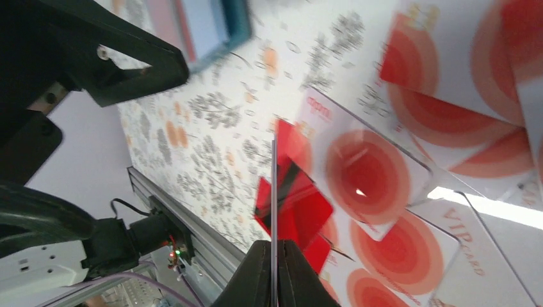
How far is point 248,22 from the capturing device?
0.639 feet

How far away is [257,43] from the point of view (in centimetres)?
19.6

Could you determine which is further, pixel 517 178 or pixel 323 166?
pixel 323 166

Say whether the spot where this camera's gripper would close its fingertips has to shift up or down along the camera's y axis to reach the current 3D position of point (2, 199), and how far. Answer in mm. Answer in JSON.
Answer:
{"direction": "up", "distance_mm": 23}

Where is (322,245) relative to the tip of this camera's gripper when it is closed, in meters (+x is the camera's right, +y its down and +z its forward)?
(0.034, 0.031, 0.102)

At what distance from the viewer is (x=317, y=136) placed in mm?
173

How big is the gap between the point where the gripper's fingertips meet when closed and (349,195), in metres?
0.082

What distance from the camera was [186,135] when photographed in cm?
35.3

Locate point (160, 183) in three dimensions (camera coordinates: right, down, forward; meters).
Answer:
(-0.214, 0.053, 0.523)

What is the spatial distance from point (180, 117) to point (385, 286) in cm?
29.1

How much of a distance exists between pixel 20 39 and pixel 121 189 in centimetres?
71.4

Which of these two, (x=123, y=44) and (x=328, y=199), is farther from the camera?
(x=328, y=199)

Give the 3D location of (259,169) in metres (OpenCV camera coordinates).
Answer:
(-0.011, 0.012, 0.239)

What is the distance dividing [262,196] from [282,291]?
184mm

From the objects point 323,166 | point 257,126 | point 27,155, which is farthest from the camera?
point 257,126

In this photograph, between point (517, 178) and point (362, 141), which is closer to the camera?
point (517, 178)

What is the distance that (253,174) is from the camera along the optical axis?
0.813ft

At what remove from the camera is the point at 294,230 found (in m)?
0.219

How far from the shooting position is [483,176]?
107 mm

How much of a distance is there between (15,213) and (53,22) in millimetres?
88

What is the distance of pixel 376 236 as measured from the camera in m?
0.156

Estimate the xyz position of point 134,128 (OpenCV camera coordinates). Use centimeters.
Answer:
(-28.8, -5.7, 57.1)

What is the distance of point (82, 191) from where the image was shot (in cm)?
69.0

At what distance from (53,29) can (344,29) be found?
135mm

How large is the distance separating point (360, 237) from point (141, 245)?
1.379 feet

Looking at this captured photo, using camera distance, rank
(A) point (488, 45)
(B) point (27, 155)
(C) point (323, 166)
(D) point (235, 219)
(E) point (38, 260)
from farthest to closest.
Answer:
(E) point (38, 260), (D) point (235, 219), (C) point (323, 166), (B) point (27, 155), (A) point (488, 45)

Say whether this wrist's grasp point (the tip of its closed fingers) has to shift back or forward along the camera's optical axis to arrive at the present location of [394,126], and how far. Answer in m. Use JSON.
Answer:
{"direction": "forward", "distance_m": 0.037}
